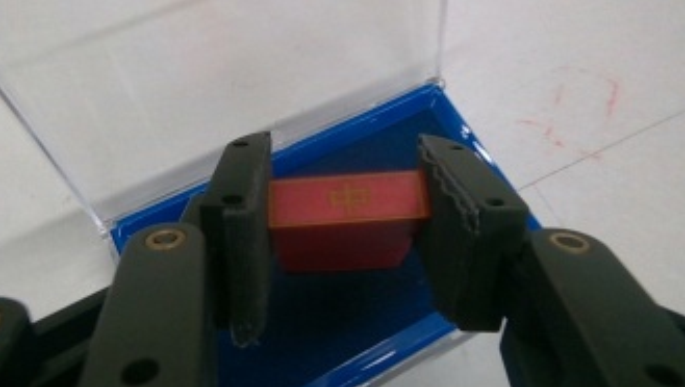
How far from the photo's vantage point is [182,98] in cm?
18.7

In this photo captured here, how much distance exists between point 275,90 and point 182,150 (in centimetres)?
4.7

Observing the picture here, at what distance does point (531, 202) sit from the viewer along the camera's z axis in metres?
0.18

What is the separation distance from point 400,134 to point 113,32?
0.442 feet

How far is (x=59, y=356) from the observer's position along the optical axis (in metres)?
0.06

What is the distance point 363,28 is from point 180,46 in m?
0.08

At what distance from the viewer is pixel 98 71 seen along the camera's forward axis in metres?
0.19

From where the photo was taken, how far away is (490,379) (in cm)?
15.4

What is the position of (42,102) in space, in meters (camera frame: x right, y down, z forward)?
(-0.124, -0.037, 0.179)

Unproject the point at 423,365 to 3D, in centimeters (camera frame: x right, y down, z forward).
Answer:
(2.7, 5.9, 15.4)

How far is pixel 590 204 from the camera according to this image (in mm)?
186

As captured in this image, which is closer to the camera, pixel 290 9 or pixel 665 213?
pixel 665 213

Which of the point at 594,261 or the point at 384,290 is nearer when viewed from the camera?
the point at 594,261

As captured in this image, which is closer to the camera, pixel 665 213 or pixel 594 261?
pixel 594 261

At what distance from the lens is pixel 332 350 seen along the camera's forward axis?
0.456 ft

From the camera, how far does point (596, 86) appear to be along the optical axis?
0.21 m

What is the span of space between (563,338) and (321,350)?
88 millimetres

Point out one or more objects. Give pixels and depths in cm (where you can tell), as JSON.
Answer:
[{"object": "small red block", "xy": [344, 215]}, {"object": "blue box", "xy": [371, 308], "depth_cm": 14.5}]
